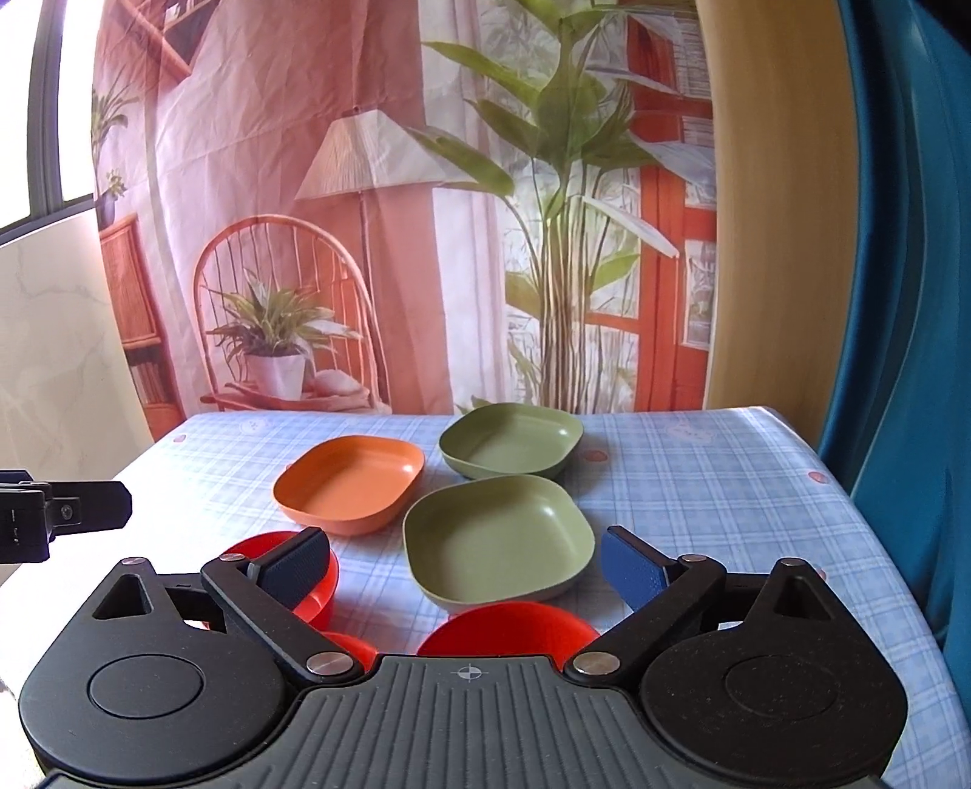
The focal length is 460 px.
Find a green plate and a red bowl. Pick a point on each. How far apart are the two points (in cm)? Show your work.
Green plate: at (504, 538), depth ≈ 38.7 cm
Red bowl: at (500, 628), depth ≈ 26.8 cm
Gap across the image ≈ 3.2 cm
Depth gap = 38.7 - 26.8 = 11.9 cm
Total distance = √(gap across the image² + depth gap²) = √(3.2² + 11.9²) = 12.3 cm
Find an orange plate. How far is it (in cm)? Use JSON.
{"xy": [349, 486], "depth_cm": 48.1}
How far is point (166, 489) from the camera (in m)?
0.502
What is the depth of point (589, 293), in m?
0.587
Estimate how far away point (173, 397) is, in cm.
89.9
